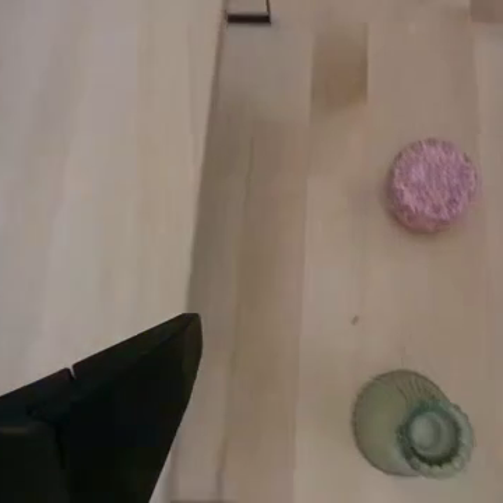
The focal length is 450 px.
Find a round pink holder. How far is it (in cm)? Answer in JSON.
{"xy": [436, 185], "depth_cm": 31.8}
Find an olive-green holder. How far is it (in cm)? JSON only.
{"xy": [412, 422], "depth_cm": 23.4}
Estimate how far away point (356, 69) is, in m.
0.388
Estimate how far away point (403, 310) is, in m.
0.333
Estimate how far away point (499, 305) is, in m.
0.335
